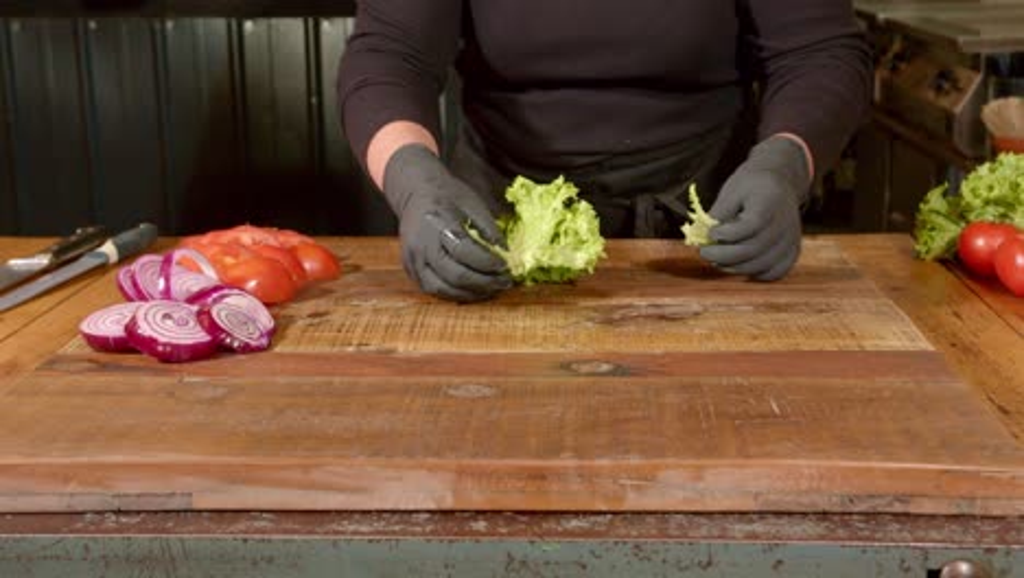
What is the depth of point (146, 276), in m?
2.05
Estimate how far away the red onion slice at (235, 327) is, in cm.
187.1
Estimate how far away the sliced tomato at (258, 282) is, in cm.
213.3
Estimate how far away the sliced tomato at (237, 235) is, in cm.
233.4
